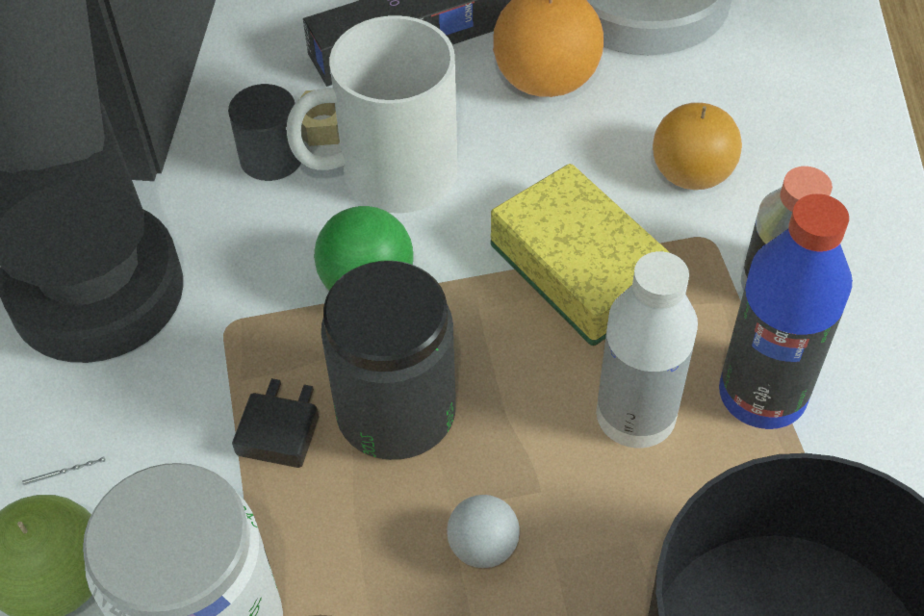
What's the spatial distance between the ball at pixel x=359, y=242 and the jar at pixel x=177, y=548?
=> Looks like 26.2 cm.
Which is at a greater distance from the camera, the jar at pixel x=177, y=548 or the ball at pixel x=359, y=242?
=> Probably the ball.
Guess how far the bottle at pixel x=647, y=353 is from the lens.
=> Approximately 73.7 cm.
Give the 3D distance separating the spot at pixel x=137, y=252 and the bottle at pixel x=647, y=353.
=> approx 35.9 cm
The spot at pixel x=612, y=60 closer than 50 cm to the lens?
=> No
